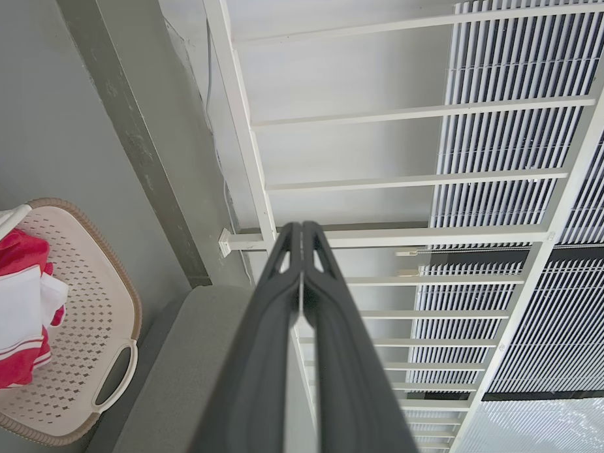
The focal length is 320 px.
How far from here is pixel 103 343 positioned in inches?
19.65

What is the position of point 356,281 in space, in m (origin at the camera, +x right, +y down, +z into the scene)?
(0.193, 0.197, 1.163)

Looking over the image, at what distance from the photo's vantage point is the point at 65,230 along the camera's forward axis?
423mm

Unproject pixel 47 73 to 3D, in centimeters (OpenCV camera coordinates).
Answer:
(-43.4, -26.1, 50.0)

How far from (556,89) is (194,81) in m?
0.92

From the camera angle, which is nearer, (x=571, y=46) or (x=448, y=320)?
(x=571, y=46)

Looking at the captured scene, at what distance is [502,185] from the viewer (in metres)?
0.90

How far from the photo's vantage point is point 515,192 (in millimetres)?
908

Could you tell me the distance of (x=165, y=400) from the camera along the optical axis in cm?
55.5

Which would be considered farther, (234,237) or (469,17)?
(234,237)

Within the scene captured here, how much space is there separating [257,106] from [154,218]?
47.7 centimetres

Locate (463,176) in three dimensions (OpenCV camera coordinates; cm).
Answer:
(42.4, -13.2, 84.5)

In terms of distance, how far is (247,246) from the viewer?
1.05m

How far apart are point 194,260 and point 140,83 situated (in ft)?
1.57

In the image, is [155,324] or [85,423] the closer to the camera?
[85,423]

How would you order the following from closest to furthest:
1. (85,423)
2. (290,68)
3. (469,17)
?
(85,423), (469,17), (290,68)

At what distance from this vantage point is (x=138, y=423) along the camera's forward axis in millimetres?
526

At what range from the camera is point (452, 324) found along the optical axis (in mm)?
1291

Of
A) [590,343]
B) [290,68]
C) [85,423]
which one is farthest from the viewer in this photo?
[590,343]

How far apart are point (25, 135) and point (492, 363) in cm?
163.7

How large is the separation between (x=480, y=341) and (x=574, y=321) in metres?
0.36

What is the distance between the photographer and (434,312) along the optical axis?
1.22m

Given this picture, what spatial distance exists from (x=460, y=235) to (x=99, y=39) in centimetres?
101.2
